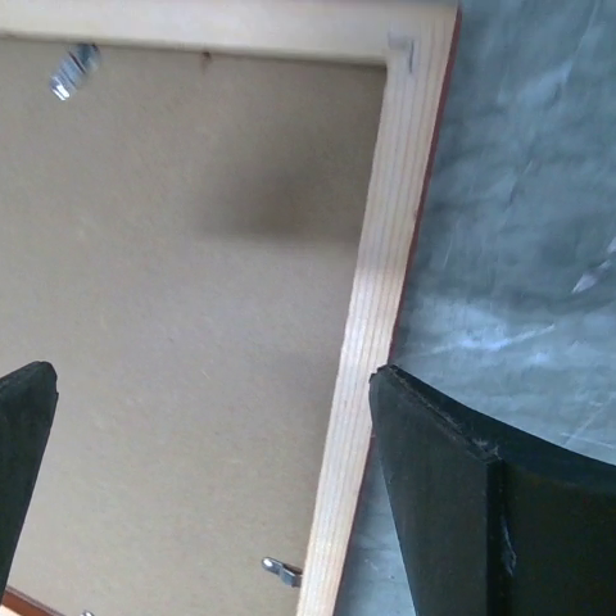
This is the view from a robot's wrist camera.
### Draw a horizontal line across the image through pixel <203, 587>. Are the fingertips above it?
Yes.

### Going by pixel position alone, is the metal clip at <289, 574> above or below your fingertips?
In the picture, the metal clip at <289, 574> is below the fingertips.

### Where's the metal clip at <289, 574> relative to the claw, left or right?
To line up with the metal clip at <289, 574>, the gripper must shift right.

